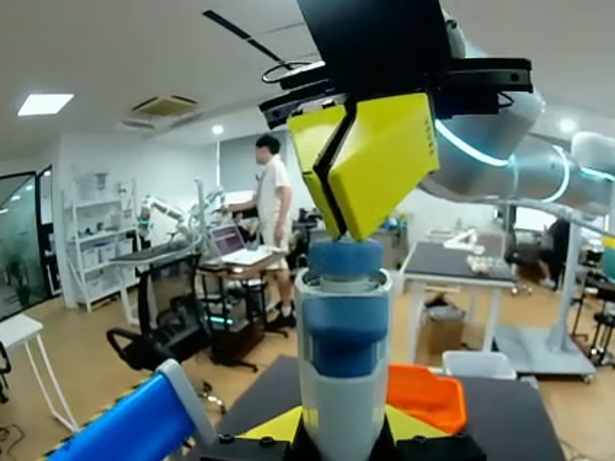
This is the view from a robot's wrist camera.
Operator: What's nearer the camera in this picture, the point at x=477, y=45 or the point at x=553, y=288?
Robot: point at x=477, y=45
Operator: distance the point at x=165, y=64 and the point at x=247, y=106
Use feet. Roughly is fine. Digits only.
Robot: 6
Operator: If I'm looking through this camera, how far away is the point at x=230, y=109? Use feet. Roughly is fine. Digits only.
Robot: 14
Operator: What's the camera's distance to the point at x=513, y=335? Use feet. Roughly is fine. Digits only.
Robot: 7
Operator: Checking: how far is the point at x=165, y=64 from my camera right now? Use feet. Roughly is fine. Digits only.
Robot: 8
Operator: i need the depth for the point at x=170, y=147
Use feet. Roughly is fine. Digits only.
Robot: 18
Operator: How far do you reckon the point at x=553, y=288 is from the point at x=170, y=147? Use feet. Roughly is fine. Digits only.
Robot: 23
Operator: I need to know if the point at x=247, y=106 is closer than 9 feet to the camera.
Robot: nope
